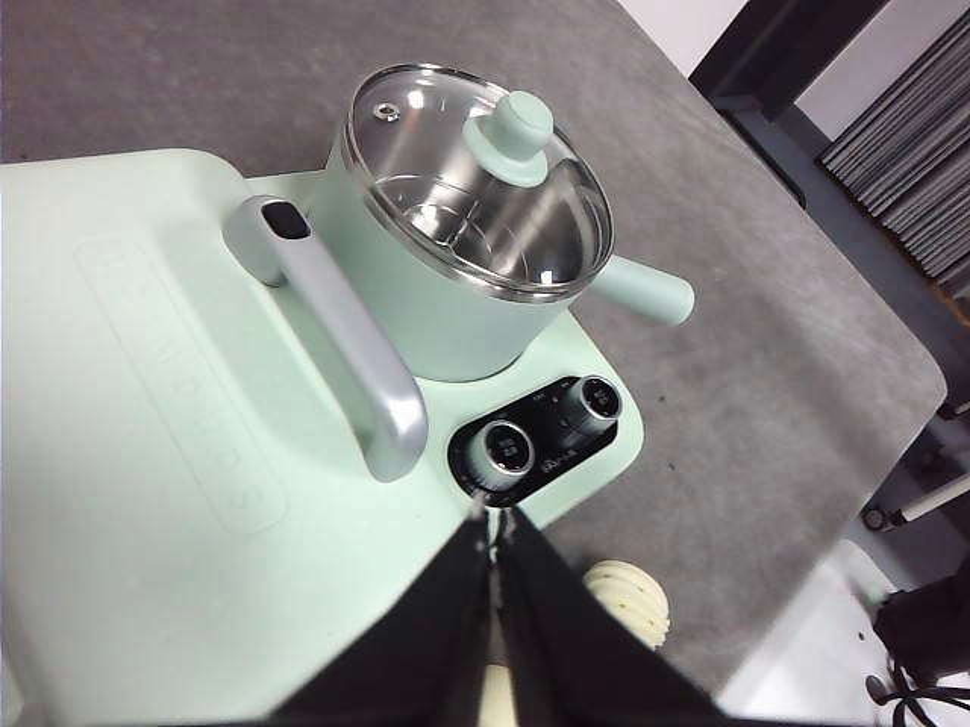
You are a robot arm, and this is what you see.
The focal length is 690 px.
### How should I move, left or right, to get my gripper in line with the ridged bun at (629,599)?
right

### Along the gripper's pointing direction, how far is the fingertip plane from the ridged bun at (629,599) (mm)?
227

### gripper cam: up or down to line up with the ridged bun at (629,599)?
down

